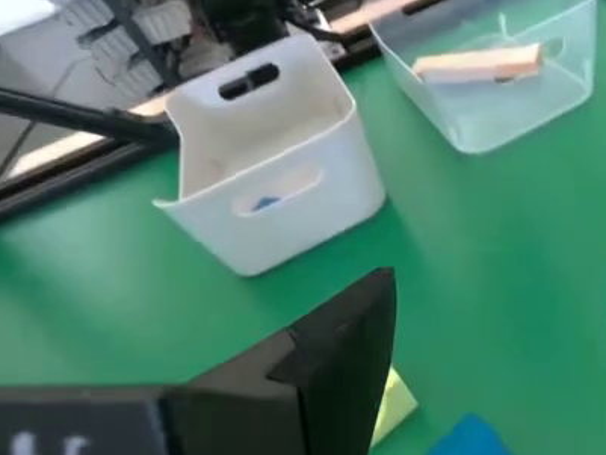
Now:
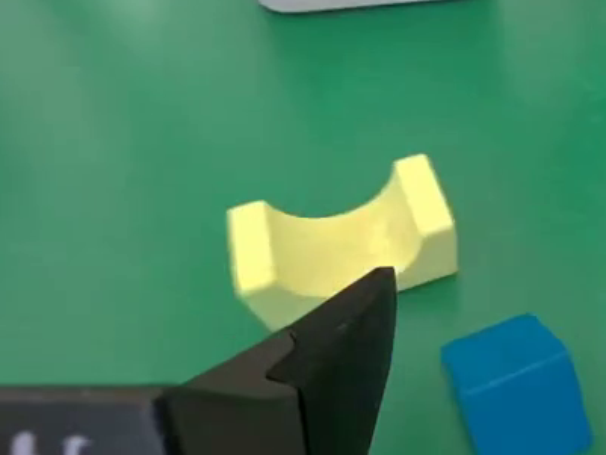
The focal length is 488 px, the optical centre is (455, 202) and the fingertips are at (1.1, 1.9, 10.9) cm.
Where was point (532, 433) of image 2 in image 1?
out of view
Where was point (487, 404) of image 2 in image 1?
out of view
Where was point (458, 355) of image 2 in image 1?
out of view
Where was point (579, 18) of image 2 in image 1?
[452, 202]
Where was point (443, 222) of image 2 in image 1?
[393, 380]
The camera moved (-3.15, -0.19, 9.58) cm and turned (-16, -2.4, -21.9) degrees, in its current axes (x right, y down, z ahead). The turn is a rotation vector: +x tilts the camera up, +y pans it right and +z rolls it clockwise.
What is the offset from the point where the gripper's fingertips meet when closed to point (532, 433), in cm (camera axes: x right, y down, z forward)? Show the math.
Same point in image 1: out of view, so can't triangulate
Depth ~ 12.4 cm
Right of the camera = (x - centre x) * depth / focal length = (532 - 455) * 12.4 / 488 = 2.0 cm
Down from the camera = (y - centre y) * depth / focal length = (433 - 202) * 12.4 / 488 = 5.9 cm
From the fingertips = (right, down, depth) - fingertips = (2.0, 5.9, 12.4) - (1.1, 1.9, 10.9) = (0.9, 4.0, 1.5) cm
Between the fingers? no
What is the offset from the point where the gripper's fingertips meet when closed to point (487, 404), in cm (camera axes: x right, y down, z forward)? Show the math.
Same point in image 1: out of view, so can't triangulate
Depth ~ 12.1 cm
Right of the camera = (x - centre x) * depth / focal length = (487 - 455) * 12.1 / 488 = 0.8 cm
Down from the camera = (y - centre y) * depth / focal length = (404 - 202) * 12.1 / 488 = 5.0 cm
From the fingertips = (right, down, depth) - fingertips = (0.8, 5.0, 12.1) - (1.1, 1.9, 10.9) = (-0.3, 3.1, 1.2) cm
Between the fingers? no
